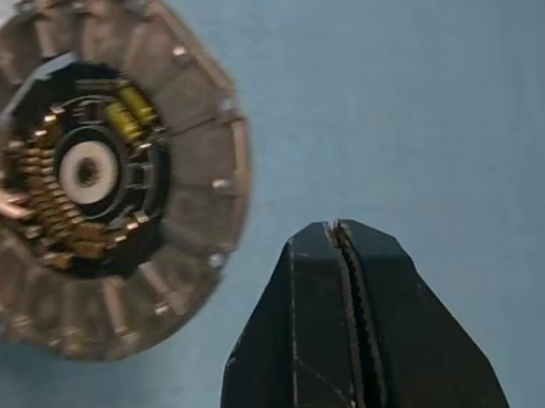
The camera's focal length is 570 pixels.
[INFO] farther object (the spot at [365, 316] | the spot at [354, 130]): The spot at [354, 130]
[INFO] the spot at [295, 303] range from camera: 74 millimeters
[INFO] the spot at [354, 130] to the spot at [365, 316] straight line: 237 millimeters
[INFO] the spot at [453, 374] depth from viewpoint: 67 millimeters
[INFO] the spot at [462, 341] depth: 71 millimeters
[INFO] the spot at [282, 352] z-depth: 69 millimeters
